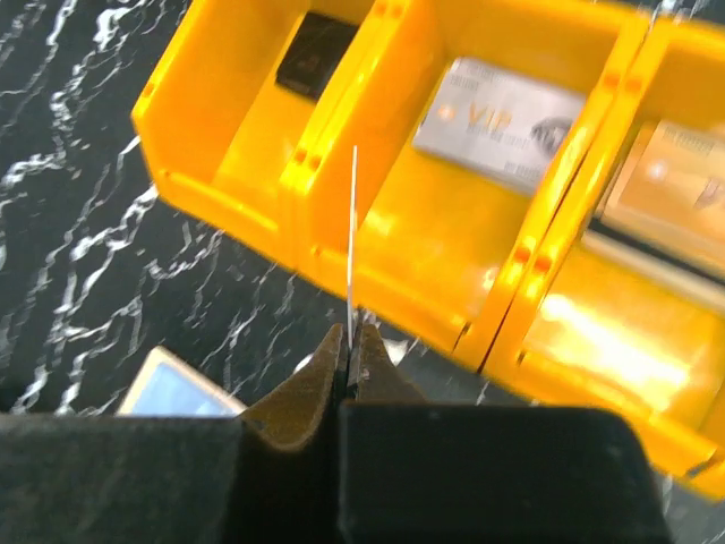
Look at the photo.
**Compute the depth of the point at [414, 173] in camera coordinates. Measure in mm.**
310 millimeters.

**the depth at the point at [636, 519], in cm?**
2.8 centimeters.

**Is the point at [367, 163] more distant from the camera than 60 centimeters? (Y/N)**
N.

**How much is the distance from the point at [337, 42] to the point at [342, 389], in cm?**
30.0 centimeters.

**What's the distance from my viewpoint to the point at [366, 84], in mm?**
248 millimeters.

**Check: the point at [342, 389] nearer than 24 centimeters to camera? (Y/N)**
Y.

